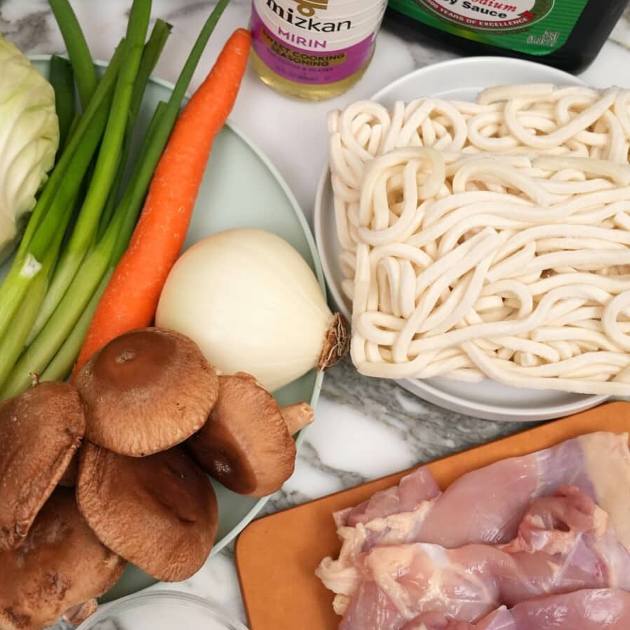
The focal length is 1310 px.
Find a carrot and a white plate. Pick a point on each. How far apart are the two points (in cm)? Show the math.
Carrot: pixel (169, 204), depth: about 61.7 cm
White plate: pixel (328, 244), depth: about 64.1 cm
Gap in the image plane: about 8.0 cm
Depth gap = 64.1 - 61.7 = 2.4 cm
Total distance = sqrt(gap in the image plane^2 + depth gap^2) = sqrt(8.0^2 + 2.4^2) = 8.4 cm
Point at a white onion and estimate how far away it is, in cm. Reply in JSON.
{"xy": [251, 308], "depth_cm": 57.8}
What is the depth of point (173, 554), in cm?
53.1
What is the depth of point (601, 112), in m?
0.61
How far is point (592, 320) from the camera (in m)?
0.60
